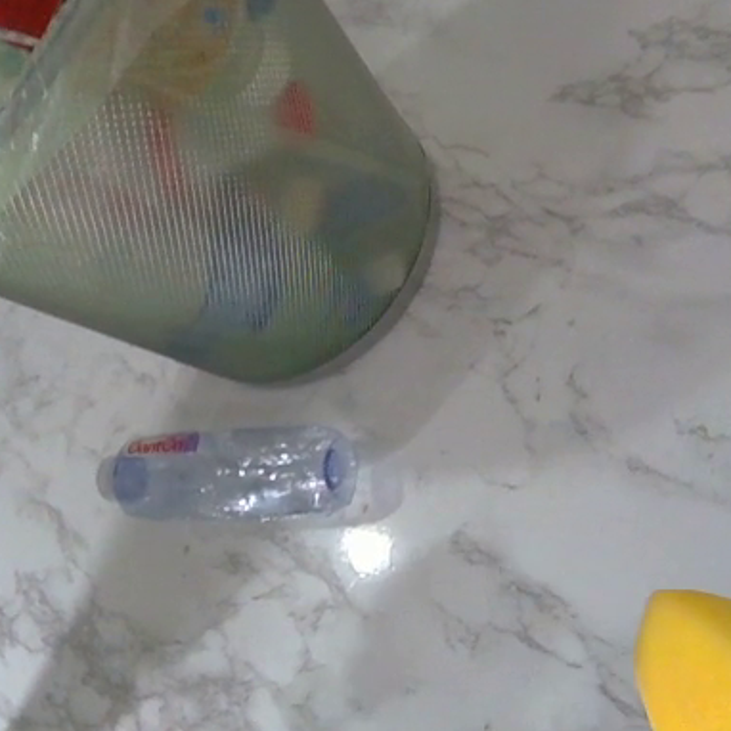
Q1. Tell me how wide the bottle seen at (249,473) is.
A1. Around 2.1 in, I'd say.

